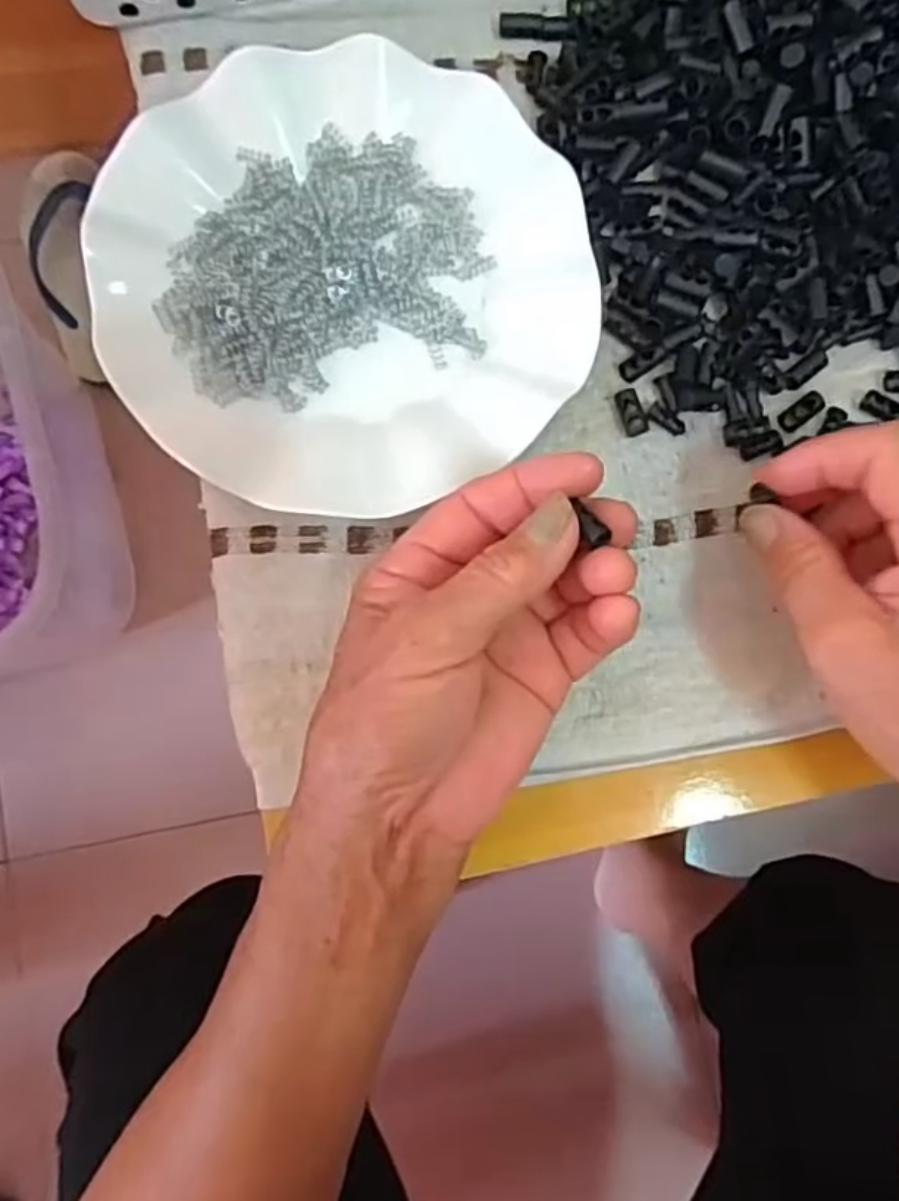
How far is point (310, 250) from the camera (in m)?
0.31
